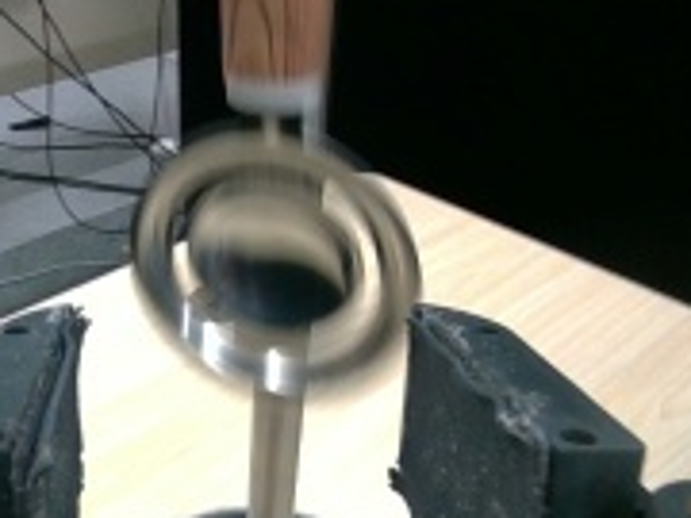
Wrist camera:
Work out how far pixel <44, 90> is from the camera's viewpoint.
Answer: 239.3 centimetres.
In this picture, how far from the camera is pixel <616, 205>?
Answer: 107.2 centimetres.
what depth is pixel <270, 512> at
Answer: 33.4 centimetres.
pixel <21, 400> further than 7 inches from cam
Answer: No.
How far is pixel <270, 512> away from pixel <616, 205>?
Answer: 82.9 centimetres.
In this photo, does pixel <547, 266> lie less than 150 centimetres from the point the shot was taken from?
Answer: Yes.
